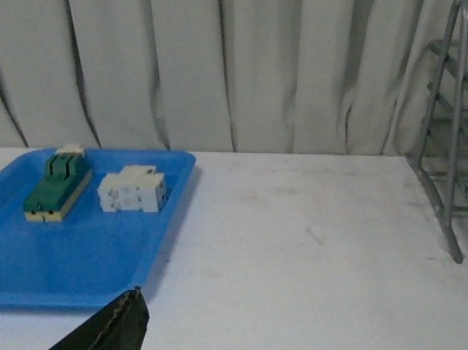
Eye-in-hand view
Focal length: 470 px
Between the rack near 455,142 and the green-topped block near 57,183, which is further from where the shot was taken?
Answer:
green-topped block
Could you tell me whether the green-topped block near 57,183 would fit into a gap 4 cm wide? Yes or no?
Answer:
no
Let's figure out how wide the white component near 134,191 is. Report lengths in cm.
Answer:
8.4
